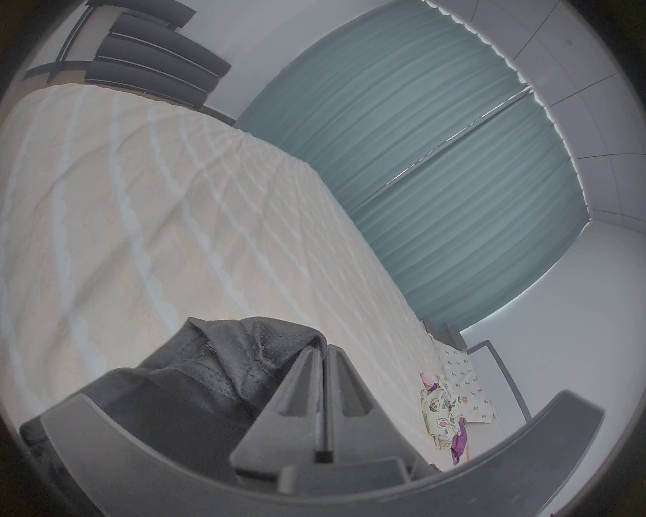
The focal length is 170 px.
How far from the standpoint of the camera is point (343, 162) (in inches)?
54.17

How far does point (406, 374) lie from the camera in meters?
0.465

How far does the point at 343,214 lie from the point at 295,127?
43.50 inches

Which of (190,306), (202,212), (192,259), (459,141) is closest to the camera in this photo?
(190,306)

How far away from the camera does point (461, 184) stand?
1.138 m

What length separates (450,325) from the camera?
153.6cm

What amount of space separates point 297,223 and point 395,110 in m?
1.474

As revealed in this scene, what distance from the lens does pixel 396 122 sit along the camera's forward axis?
1.137m

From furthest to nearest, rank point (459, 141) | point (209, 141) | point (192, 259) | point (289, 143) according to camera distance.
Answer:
point (289, 143), point (459, 141), point (209, 141), point (192, 259)

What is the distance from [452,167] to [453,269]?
2.898 ft

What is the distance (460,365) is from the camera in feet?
3.148

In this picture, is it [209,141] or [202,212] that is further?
[209,141]

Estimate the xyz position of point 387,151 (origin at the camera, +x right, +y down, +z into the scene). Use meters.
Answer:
(0.539, -0.875, 1.244)

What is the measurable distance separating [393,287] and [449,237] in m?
0.784

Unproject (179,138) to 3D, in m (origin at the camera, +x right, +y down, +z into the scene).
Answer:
(-0.268, -0.226, 0.229)

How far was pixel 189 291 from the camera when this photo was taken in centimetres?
14.9

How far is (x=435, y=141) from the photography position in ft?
3.611

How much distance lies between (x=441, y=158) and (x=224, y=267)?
5.438ft

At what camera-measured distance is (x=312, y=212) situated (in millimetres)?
595

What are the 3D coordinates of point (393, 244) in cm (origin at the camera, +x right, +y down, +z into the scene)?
(62.1, -12.9, 146.0)

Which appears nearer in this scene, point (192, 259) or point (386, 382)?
point (192, 259)

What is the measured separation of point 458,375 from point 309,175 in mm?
1592

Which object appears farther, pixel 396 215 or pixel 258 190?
pixel 396 215
